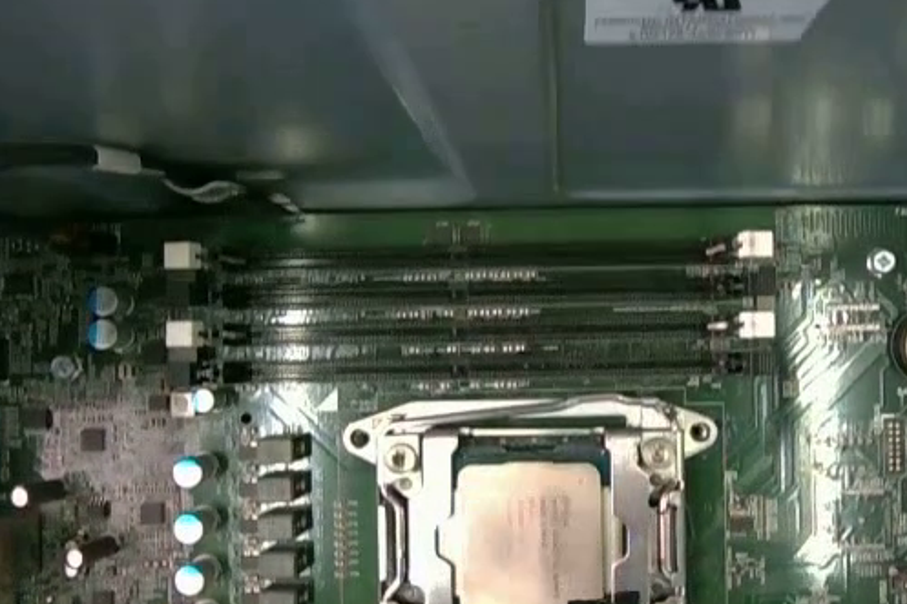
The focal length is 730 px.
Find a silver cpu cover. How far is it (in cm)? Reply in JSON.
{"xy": [528, 530], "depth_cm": 19.2}
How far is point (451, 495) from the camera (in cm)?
19.4
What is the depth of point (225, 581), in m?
0.199
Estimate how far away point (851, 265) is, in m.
0.202
